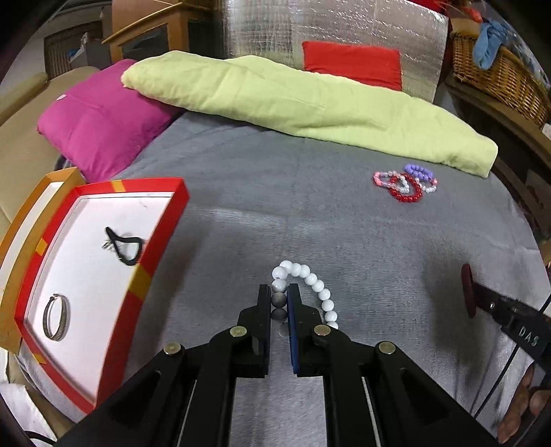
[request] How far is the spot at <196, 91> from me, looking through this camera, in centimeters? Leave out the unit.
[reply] 30.0
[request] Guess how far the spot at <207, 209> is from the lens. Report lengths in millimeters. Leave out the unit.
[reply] 231
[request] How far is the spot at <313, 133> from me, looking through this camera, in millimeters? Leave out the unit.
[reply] 346
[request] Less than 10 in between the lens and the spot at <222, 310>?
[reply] yes
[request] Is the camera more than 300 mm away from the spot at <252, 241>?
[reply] no
